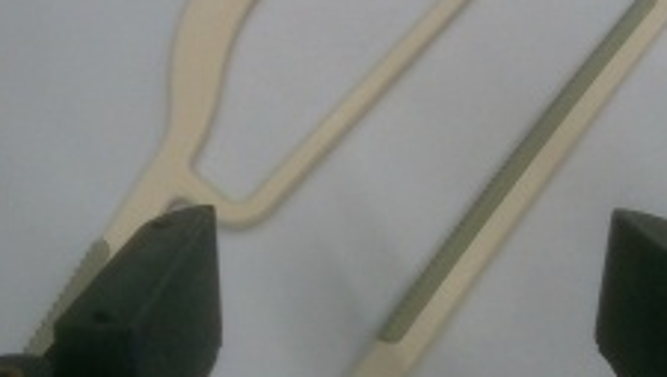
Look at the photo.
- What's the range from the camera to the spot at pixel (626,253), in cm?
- 9.1 cm, roughly.
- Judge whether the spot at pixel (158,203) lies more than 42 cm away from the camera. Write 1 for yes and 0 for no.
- 0
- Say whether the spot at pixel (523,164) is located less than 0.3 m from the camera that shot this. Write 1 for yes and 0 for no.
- 1
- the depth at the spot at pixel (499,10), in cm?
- 21.1 cm.
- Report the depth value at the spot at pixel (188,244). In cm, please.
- That's 8.6 cm.
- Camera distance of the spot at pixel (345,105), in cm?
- Roughly 19.3 cm from the viewpoint.
